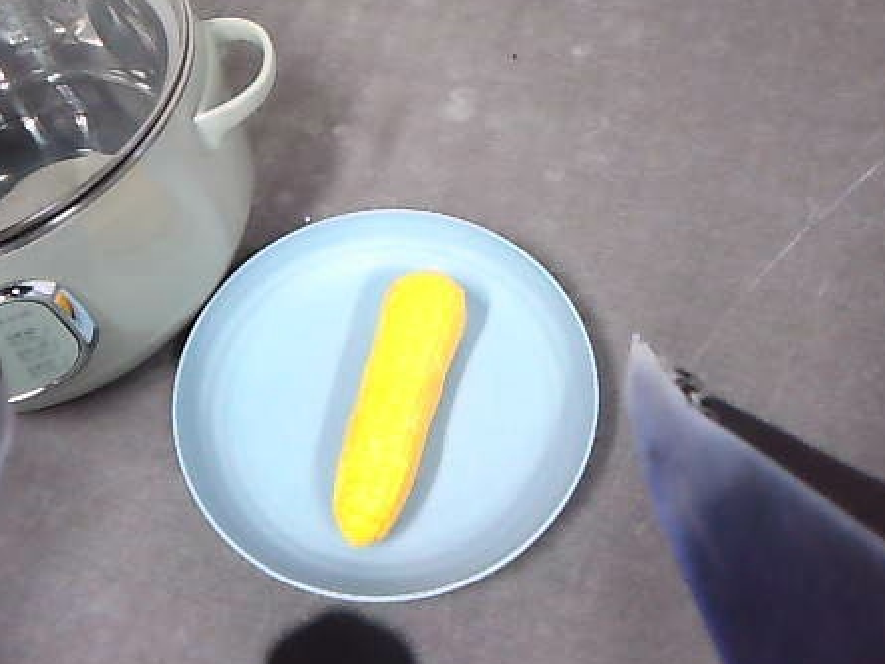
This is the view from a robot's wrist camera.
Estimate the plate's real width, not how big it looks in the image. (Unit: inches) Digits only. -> 7.8
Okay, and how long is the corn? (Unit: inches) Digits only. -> 5.1
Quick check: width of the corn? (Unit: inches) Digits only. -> 1.4
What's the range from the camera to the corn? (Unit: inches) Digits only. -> 16.7
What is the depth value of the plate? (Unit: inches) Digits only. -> 18.3
